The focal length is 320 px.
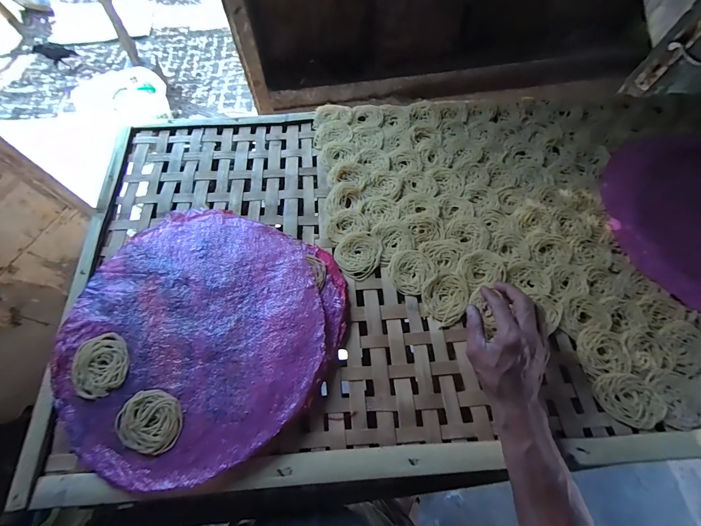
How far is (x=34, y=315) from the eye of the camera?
101.3 cm

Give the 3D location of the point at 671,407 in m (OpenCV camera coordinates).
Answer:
(0.397, 0.179, 0.391)

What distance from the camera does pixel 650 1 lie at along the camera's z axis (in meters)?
0.80

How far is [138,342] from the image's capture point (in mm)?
403

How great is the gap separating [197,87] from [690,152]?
233.2 centimetres

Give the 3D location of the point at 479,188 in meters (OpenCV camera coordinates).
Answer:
(0.223, -0.128, 0.546)

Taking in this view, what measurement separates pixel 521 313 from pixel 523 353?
0.05m

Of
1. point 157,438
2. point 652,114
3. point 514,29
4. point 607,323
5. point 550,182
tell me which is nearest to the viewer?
point 157,438

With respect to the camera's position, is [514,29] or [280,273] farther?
[514,29]

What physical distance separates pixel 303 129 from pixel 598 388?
61.7 cm

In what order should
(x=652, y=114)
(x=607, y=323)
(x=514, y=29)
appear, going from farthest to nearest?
1. (x=514, y=29)
2. (x=652, y=114)
3. (x=607, y=323)

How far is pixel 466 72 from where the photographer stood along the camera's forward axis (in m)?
0.91

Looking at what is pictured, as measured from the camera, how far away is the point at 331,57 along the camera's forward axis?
34.14 inches

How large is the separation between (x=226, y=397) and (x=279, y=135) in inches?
18.31

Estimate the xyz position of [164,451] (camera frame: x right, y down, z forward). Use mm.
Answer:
(-210, 213, 356)

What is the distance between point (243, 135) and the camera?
60.5 centimetres

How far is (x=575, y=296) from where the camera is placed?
1.482 feet

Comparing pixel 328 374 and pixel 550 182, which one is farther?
pixel 550 182

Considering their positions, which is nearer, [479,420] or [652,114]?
[479,420]

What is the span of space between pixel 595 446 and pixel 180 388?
0.50 m

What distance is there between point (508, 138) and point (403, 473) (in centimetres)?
57.5

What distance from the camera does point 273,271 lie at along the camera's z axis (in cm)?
46.4

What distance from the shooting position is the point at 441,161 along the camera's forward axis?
573mm
